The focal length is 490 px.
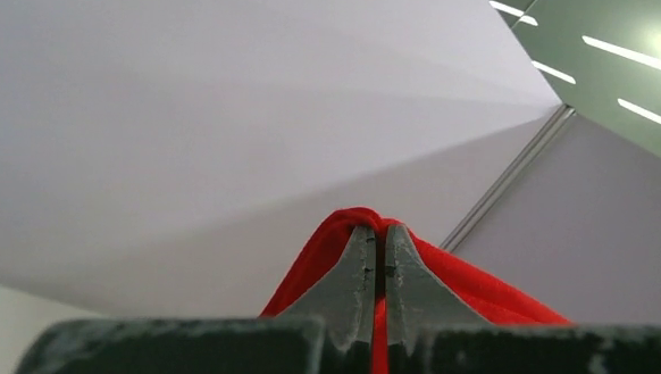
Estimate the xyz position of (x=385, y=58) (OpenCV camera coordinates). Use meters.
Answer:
(0.111, -0.255, 0.959)

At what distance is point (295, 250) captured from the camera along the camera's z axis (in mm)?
1091

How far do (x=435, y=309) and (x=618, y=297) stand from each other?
1.165m

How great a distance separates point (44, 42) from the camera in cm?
74.1

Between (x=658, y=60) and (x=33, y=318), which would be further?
(x=658, y=60)

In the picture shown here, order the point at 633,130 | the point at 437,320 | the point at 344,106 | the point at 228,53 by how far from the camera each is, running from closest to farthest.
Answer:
the point at 437,320 < the point at 228,53 < the point at 344,106 < the point at 633,130

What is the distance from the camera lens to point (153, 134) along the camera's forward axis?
860 millimetres

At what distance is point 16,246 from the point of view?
2.828 feet

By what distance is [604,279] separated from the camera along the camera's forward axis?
1.063 meters

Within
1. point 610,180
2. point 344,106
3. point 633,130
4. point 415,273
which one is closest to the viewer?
point 415,273

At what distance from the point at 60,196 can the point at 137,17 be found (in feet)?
1.047

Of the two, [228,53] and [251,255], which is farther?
[251,255]

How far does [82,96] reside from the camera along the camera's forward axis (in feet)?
2.598

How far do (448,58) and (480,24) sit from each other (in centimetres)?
10.3

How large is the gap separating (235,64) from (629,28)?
233.8 cm

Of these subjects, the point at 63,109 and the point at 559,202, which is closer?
the point at 63,109

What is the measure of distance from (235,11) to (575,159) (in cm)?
90.0

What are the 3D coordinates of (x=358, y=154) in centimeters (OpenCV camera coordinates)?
(6.1, -7.0, 103.8)

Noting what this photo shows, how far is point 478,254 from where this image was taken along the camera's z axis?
1274mm

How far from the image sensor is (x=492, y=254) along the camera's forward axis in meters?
1.250

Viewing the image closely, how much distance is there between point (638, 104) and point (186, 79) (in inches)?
106.47

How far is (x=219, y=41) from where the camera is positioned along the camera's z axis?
82.7 cm

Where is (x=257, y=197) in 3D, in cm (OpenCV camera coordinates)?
(-14.2, 2.0, 99.3)
